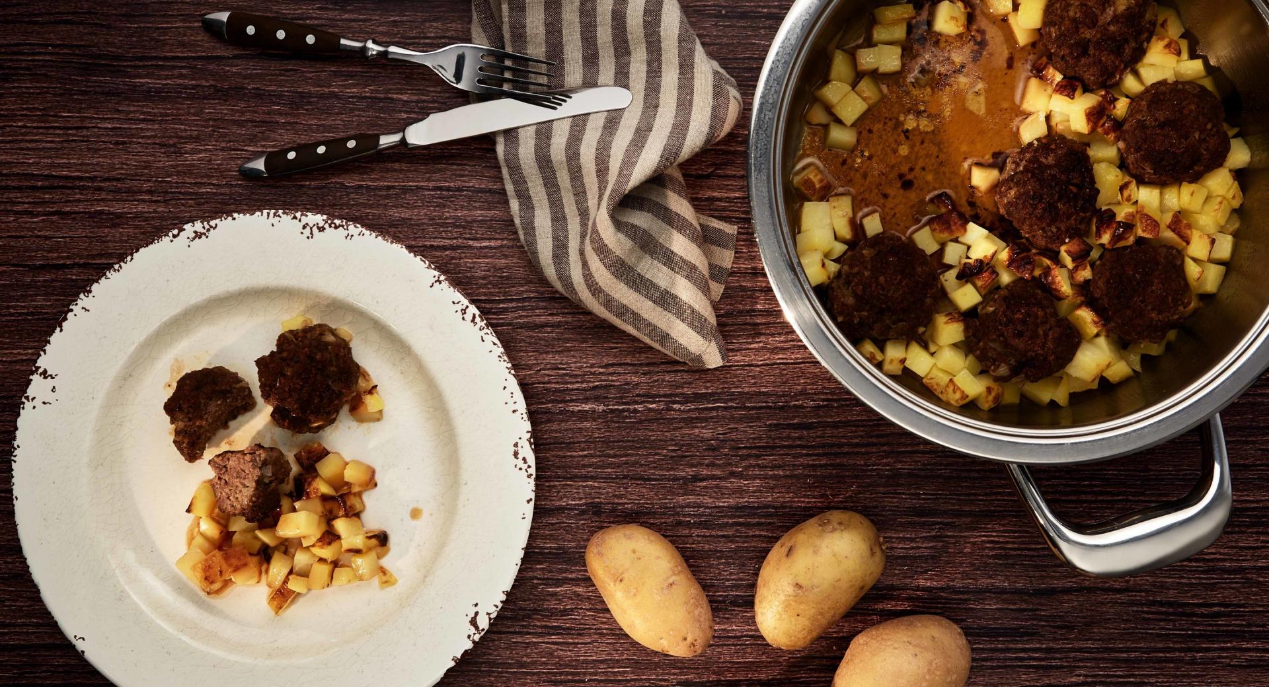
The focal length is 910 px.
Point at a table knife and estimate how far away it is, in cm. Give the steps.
Pixel: (437, 128)
Edge pixels: (238, 170), (627, 90)
Size in the image = √((627 − 238)² + (170 − 90)²) = 397 px
Actual size ≈ 21.9 cm
Distance = focal length × actual size ÷ size in the image = 910 × 21.9 ÷ 397 = 50.2 cm
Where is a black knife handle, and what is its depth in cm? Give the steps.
Pixel: (312, 155)
Edge pixels: (238, 170), (395, 142)
Size in the image = √((395 − 238)² + (170 − 142)²) = 159 px
Actual size ≈ 8.7 cm
Distance = focal length × actual size ÷ size in the image = 910 × 8.7 ÷ 159 = 49.8 cm
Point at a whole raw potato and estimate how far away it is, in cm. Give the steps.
Pixel: (816, 577)
Edge pixels: (763, 635), (867, 518)
Size in the image = √((867 − 763)² + (635 − 518)²) = 157 px
Actual size ≈ 8.5 cm
Distance = focal length × actual size ÷ size in the image = 910 × 8.5 ÷ 157 = 49.3 cm
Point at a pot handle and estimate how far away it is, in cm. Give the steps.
Pixel: (1143, 524)
Edge pixels: (1049, 544), (1232, 496)
Size in the image = √((1232 − 1049)² + (544 − 496)²) = 189 px
Actual size ≈ 9.1 cm
Distance = focal length × actual size ÷ size in the image = 910 × 9.1 ÷ 189 = 43.8 cm
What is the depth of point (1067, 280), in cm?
48.4
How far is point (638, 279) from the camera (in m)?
0.50
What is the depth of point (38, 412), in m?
0.50
